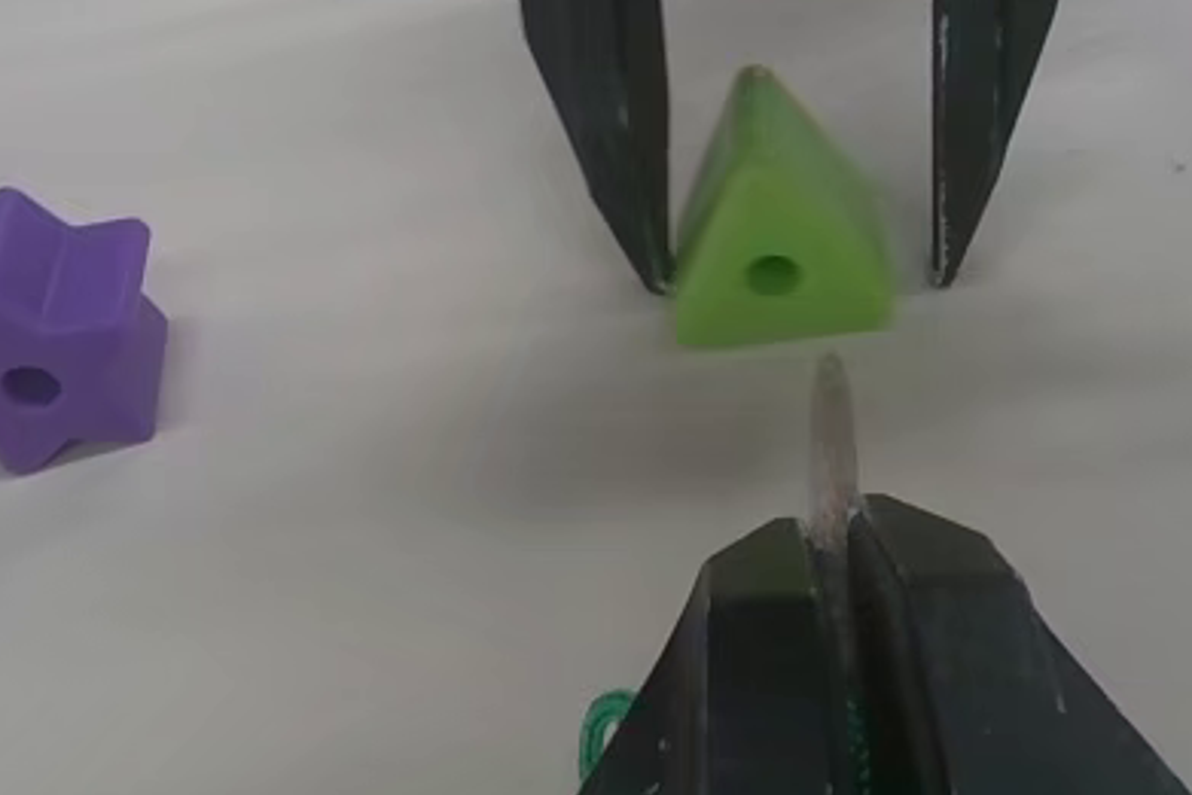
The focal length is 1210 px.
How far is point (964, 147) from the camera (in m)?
0.17
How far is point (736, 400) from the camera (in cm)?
16.4
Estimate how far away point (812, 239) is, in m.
0.16
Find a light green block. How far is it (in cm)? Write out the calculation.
Pixel: (781, 257)
Edges: (785, 89), (785, 339)
Apparent size = 339 - 89 = 250 px
Actual size ≈ 3.8 cm
Depth = focal length · actual size / apparent size = 1210 · 3.8 / 250 = 18.4 cm
